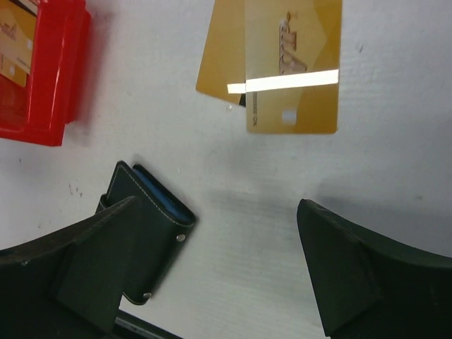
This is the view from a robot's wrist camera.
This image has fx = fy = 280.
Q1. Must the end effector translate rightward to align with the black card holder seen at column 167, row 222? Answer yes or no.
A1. No.

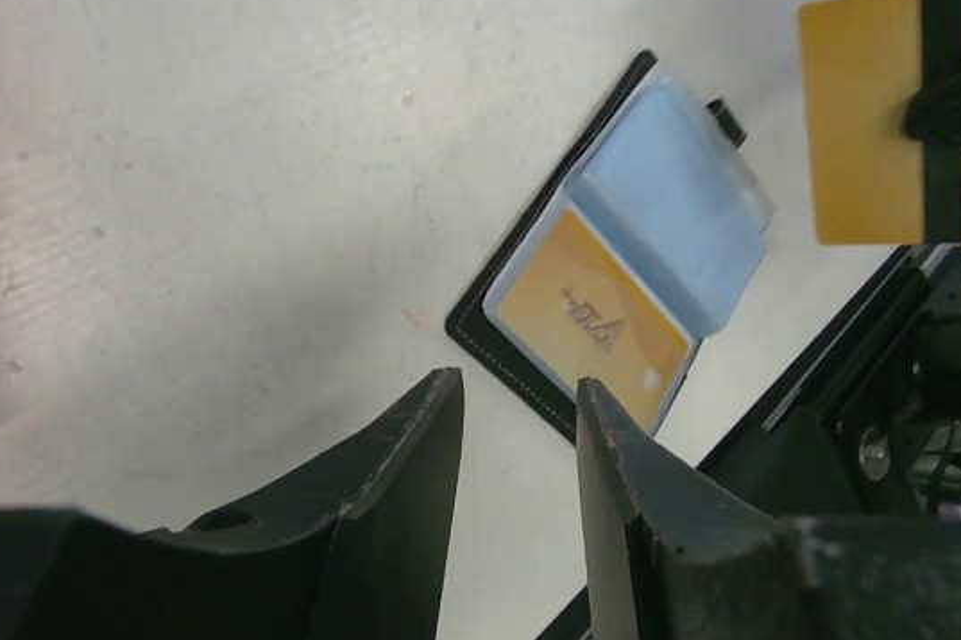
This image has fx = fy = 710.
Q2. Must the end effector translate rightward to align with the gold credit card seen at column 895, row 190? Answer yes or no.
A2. Yes.

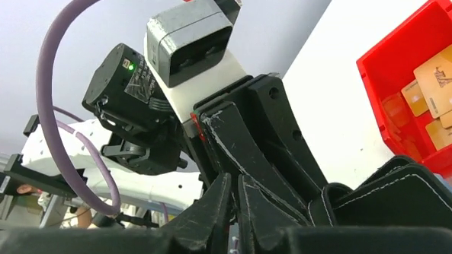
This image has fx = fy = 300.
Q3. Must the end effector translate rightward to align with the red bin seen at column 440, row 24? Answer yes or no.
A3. Yes.

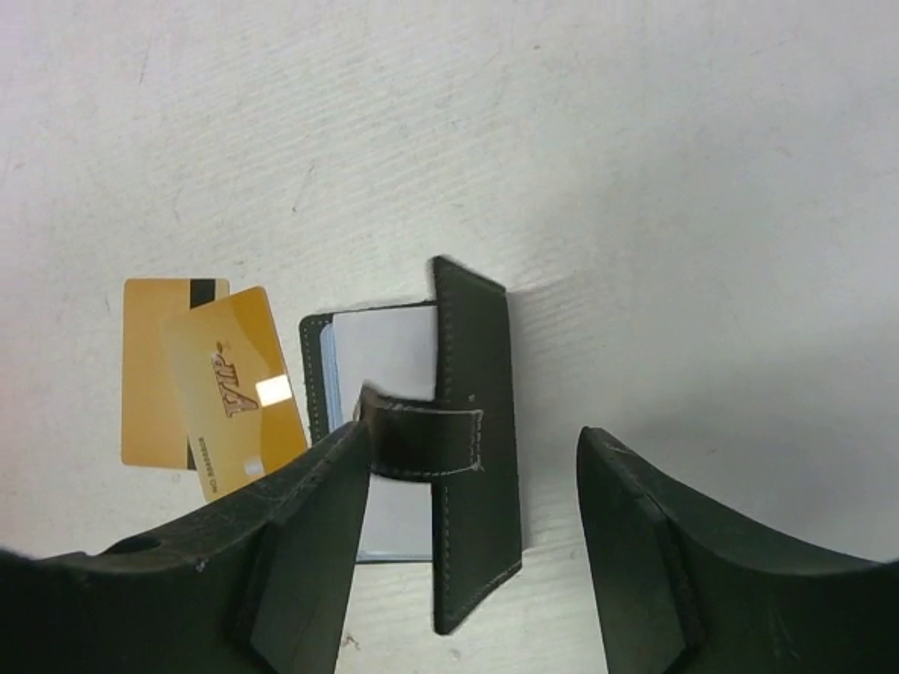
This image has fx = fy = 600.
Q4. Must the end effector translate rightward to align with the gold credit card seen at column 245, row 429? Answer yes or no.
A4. No.

